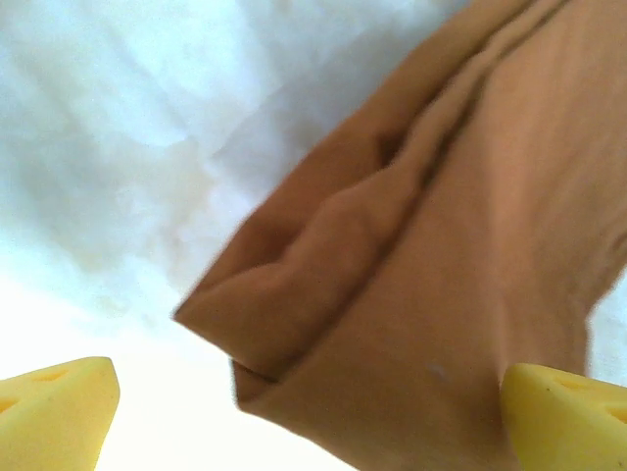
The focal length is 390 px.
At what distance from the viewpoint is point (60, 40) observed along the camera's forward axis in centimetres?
12.0

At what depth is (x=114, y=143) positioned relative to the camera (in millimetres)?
132

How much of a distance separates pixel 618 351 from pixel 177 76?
450mm

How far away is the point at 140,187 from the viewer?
5.47 inches

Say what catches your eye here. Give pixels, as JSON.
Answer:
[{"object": "pants", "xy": [441, 275]}]

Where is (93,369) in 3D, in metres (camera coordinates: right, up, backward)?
(-0.048, -0.029, -0.085)

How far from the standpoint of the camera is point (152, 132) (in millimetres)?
137

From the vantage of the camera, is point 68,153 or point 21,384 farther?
point 68,153

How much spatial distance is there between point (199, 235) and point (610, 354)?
1.334 ft

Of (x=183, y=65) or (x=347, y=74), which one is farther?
(x=347, y=74)

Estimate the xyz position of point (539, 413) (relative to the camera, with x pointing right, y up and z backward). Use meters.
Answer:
(0.049, -0.037, -0.081)

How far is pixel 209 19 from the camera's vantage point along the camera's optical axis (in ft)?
0.46

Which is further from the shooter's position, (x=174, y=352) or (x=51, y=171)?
(x=174, y=352)

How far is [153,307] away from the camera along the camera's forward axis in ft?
0.49

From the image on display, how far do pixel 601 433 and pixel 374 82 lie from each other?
0.16 m

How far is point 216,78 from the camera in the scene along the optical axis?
144 mm

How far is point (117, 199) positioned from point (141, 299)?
3.9 cm

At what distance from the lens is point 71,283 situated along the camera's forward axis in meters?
0.13
